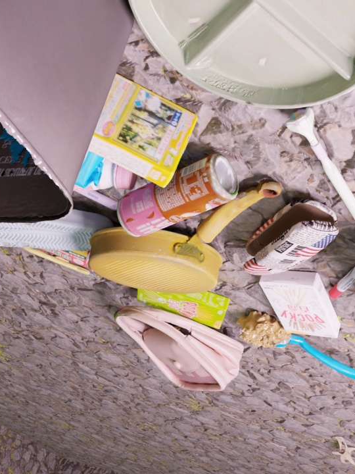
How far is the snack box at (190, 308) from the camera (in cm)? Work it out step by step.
Opposite edges: (137, 289), (224, 318)
Actual size ≈ 15.6 cm
Size in pixels = √((224 − 137)² + (318 − 289)²) = 92 px
Focal length ≈ 600 px
Distance from the camera = focal length × actual size / size in pixels = 600 × 15.6 / 92 = 101.7 cm
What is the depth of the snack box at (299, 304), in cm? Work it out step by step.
Opposite edges: (260, 277), (337, 336)
Actual size ≈ 14.6 cm
Size in pixels = √((337 − 260)² + (336 − 277)²) = 97 px
Distance from the camera = focal length × actual size / size in pixels = 600 × 14.6 / 97 = 90.3 cm
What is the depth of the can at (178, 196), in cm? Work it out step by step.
Opposite edges: (120, 223), (233, 171)
Actual size ≈ 15.0 cm
Size in pixels = √((233 − 120)² + (223 − 171)²) = 124 px
Distance from the camera = focal length × actual size / size in pixels = 600 × 15.0 / 124 = 72.6 cm
